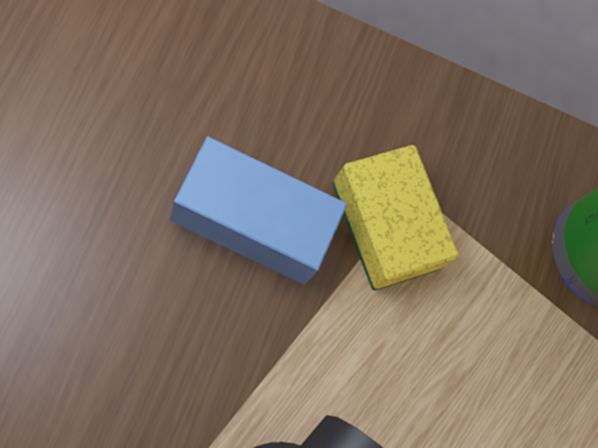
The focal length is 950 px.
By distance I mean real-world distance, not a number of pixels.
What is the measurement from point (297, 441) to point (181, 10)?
33.1 cm

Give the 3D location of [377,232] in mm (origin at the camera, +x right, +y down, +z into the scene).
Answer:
(54, 6, 660)

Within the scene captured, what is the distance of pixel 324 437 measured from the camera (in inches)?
18.49

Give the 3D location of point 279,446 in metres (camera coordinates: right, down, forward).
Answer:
(-0.012, 0.143, 0.610)

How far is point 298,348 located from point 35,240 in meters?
0.197

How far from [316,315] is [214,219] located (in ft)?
0.347

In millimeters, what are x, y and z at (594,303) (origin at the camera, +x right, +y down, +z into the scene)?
(220, 60, 714)

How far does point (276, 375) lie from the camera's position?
2.156 ft

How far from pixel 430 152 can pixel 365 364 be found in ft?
0.567

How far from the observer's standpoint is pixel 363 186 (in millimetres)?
667

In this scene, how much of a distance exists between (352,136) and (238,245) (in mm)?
131

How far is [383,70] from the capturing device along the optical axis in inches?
29.20

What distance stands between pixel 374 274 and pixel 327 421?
0.207 meters

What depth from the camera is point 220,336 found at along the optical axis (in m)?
0.657

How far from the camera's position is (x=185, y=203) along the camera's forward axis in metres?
0.631

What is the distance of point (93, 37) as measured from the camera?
0.701m

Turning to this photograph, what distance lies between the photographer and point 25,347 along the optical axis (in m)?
0.629

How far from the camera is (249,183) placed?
0.644 metres
